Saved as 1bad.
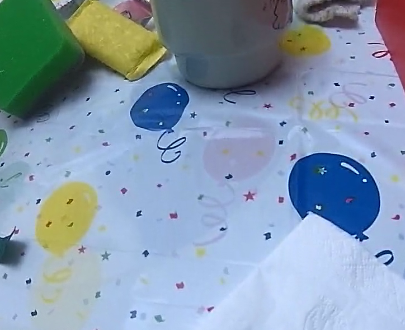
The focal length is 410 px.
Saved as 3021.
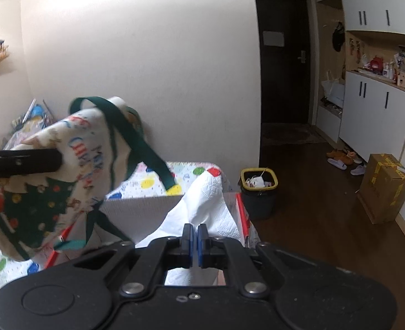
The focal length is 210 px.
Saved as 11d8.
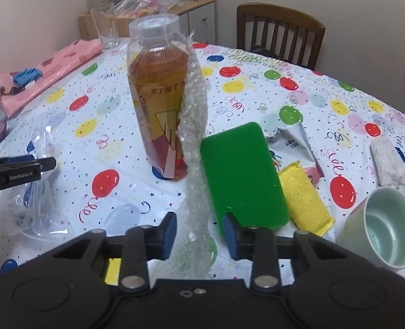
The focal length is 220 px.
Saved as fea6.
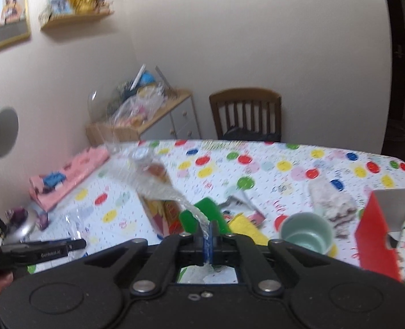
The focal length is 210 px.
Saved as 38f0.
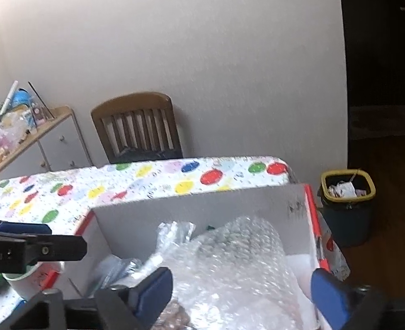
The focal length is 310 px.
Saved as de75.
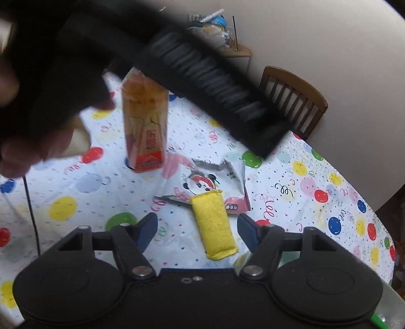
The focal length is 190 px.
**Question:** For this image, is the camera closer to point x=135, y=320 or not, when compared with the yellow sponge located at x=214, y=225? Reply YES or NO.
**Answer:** YES

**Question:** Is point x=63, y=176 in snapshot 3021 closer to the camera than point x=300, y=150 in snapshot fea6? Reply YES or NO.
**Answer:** YES

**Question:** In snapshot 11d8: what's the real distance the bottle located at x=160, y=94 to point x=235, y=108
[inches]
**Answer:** Approx. 7.9 inches

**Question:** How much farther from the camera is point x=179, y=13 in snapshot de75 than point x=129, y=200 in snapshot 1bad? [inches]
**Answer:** 21.5 inches

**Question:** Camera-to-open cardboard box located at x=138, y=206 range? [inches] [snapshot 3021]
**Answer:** Approx. 12.8 inches

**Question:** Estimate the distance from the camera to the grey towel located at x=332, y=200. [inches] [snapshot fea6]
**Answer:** Approx. 14.3 inches

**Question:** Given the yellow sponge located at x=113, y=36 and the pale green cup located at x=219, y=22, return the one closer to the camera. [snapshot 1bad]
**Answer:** The pale green cup

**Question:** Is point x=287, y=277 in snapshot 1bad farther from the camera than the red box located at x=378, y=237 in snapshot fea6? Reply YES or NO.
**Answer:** NO

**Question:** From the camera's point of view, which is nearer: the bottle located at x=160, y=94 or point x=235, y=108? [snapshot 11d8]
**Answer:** The bottle located at x=160, y=94

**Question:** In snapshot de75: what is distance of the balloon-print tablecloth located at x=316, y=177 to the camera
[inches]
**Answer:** Approx. 14.6 inches

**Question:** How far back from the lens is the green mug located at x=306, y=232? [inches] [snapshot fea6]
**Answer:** Approx. 12.1 inches

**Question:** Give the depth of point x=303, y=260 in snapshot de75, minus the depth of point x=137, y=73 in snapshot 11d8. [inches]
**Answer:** -4.8 inches

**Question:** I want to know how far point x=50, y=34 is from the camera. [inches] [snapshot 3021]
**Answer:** Approx. 35.9 inches

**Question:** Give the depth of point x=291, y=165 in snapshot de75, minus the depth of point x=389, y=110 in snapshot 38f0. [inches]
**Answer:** -81.3 inches

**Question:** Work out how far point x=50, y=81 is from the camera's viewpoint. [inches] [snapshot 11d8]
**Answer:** Approx. 18.7 inches

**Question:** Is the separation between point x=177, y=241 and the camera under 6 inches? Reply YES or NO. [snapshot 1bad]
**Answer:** NO

